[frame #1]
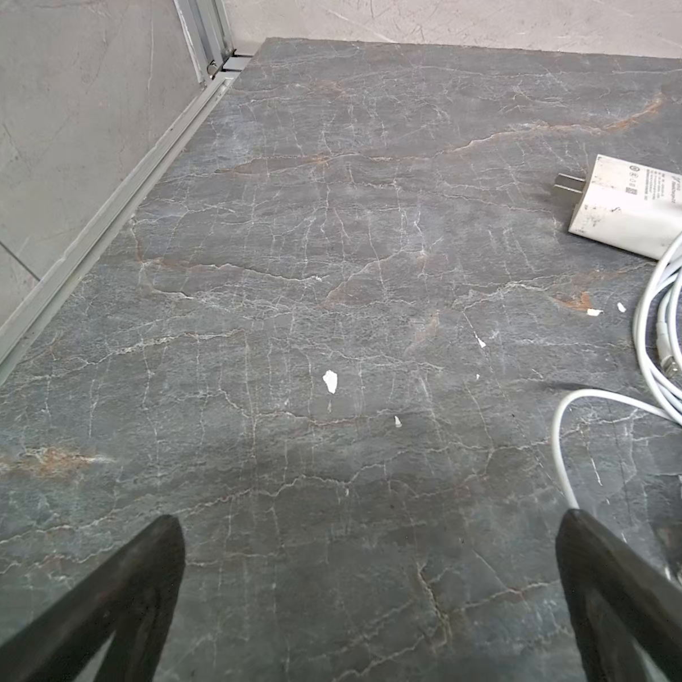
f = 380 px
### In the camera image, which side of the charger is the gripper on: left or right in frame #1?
left

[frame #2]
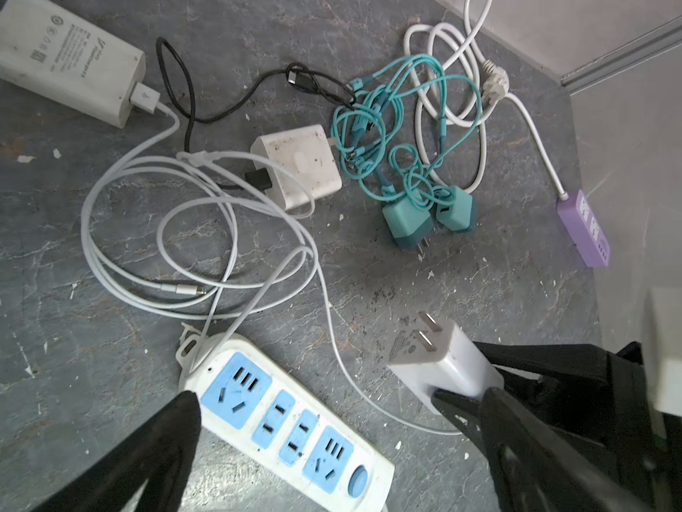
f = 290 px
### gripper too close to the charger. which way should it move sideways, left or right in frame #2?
right

